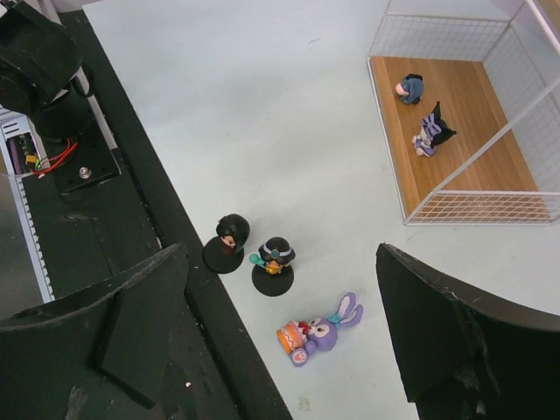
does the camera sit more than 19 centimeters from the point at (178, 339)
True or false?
True
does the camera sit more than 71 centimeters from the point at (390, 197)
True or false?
False
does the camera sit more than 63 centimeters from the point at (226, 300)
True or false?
False
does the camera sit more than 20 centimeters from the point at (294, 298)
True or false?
True
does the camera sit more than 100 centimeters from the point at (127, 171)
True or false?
False
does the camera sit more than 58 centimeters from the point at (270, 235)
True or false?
False
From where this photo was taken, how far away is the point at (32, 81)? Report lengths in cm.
32.9 centimeters
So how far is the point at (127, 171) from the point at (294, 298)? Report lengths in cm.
26.0 centimeters
